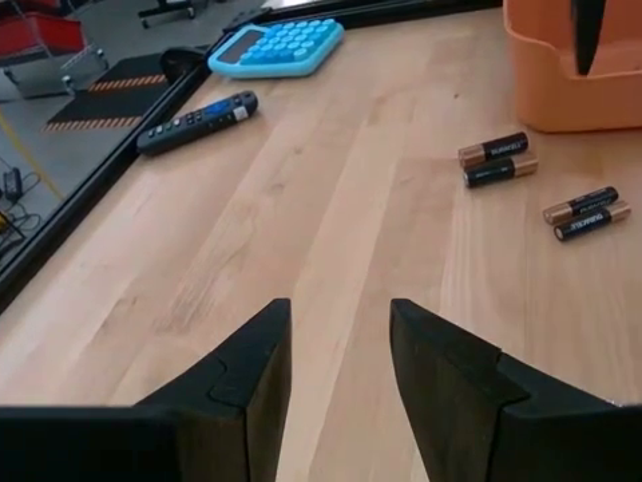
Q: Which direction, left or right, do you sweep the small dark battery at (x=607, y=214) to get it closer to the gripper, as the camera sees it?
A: left
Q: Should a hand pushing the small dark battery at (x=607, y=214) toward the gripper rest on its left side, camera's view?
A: no
